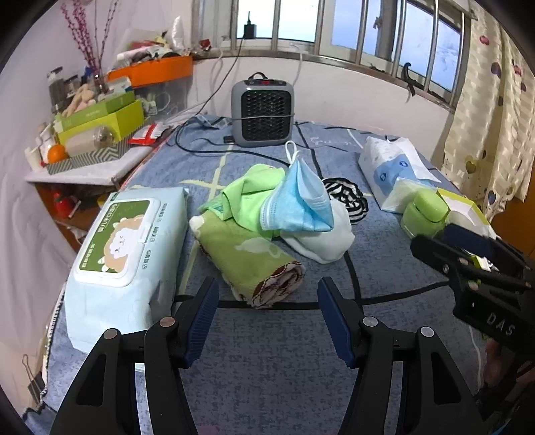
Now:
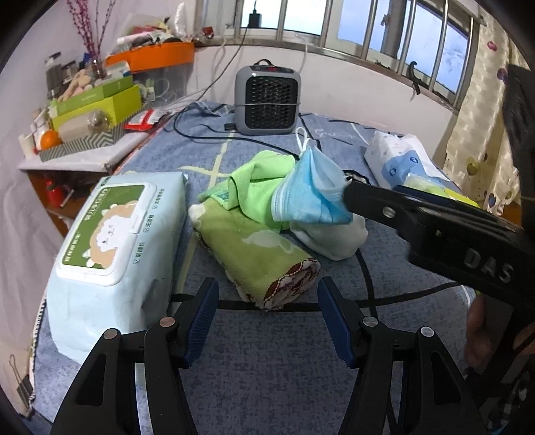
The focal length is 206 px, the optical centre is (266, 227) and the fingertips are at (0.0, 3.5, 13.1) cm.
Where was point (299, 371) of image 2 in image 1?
[287, 363]
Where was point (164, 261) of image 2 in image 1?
[168, 267]
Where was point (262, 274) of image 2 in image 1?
[252, 276]
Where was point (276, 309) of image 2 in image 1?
[266, 307]
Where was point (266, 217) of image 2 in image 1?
[258, 226]
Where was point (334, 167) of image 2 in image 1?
[317, 179]
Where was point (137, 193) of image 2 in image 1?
[144, 207]
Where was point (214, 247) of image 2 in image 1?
[212, 253]
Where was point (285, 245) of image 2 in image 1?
[273, 251]
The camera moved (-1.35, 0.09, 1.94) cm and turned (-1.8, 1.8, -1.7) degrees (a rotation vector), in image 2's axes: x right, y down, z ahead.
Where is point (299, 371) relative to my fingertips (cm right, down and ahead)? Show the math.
Same point in image 1: (287, 363)
Lens distortion: too large to triangulate
Depth ≈ 11.2 cm
Right of the camera ≈ 2.2 cm
Down from the camera ≈ 9.6 cm
From the fingertips = (right, down, depth) - fingertips = (2.2, 9.6, 11.2) - (0.0, 3.5, 13.1) = (2.2, 6.1, -1.9) cm
Is that point where the fingertips would close? no
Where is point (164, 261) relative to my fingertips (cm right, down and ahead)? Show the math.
Same point in image 1: (168, 267)
Lens distortion: too large to triangulate
Depth ≈ 11.6 cm
Right of the camera ≈ -6.4 cm
Down from the camera ≈ 2.1 cm
From the fingertips = (right, down, depth) - fingertips = (-6.4, 2.1, 11.6) - (0.0, 3.5, 13.1) = (-6.4, -1.4, -1.5) cm
Is that point where the fingertips would close? no
